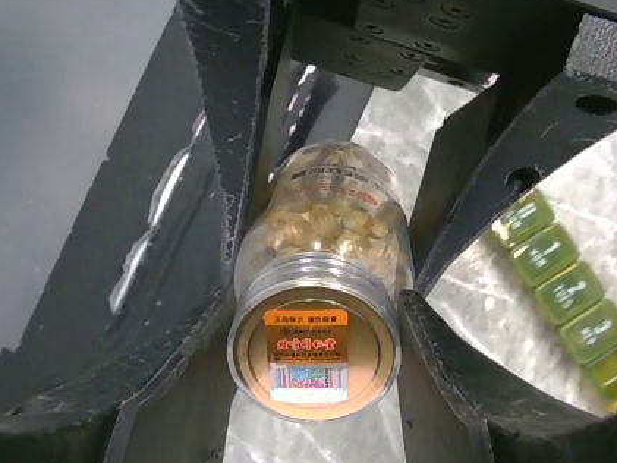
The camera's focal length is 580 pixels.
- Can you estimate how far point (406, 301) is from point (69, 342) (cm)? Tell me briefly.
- Looks like 33.0 centimeters.
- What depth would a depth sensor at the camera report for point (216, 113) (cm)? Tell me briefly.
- Roughly 14.6 centimeters.
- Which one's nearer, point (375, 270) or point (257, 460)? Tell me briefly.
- Point (375, 270), by the look of it.
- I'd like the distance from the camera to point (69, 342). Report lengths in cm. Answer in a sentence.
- I'd estimate 40.0 centimeters.
